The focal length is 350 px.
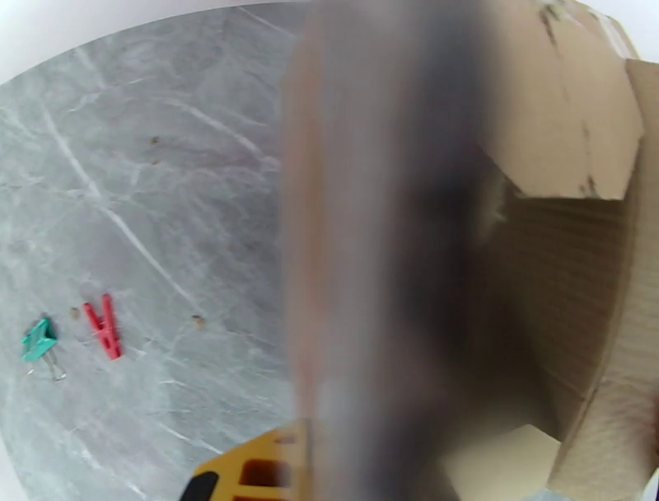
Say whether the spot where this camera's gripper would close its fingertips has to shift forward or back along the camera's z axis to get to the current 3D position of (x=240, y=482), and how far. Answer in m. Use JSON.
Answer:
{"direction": "back", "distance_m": 0.032}

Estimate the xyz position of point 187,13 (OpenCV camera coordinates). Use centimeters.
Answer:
(-14.4, -26.3, 27.6)

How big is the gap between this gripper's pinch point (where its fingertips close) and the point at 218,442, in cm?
22.4

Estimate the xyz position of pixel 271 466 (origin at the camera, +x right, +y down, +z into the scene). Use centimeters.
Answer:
(-1.2, 4.8, 6.9)

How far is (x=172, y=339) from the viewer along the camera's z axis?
262 mm

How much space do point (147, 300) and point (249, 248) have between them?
0.321ft

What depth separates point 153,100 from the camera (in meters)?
0.270

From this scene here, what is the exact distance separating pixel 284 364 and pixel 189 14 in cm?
36.4

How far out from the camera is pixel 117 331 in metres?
0.256

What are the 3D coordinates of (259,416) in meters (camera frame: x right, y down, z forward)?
(-0.053, 0.133, 0.266)

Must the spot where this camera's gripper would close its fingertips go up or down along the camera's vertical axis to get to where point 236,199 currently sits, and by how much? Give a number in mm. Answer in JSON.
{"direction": "up", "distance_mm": 96}

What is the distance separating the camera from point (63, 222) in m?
0.254

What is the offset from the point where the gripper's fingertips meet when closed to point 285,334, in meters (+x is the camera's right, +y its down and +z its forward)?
(-0.031, 0.012, 0.182)

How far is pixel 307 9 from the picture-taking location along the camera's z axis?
11.45 inches

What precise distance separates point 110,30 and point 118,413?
1.310 feet

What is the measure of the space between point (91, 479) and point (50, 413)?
0.272ft

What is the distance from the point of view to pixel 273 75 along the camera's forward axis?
0.929 feet

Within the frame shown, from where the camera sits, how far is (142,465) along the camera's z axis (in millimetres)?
250

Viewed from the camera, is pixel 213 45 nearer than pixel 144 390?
No

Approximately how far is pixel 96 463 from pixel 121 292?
0.625ft

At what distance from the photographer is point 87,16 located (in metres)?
0.220

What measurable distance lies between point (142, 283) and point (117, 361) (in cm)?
7.5

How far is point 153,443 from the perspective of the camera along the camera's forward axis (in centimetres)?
25.3
